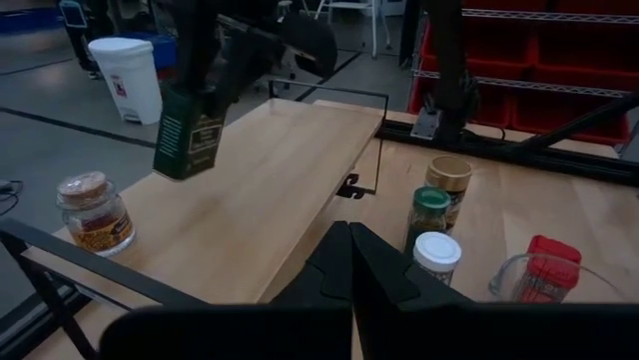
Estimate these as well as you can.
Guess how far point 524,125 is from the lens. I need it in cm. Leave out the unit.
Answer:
182.7
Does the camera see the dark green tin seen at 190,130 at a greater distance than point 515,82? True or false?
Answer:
false
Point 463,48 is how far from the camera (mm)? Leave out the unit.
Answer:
580
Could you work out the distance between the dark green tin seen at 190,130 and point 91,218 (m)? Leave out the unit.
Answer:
0.099
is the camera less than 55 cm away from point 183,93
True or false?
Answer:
true
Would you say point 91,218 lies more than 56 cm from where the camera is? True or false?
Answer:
false
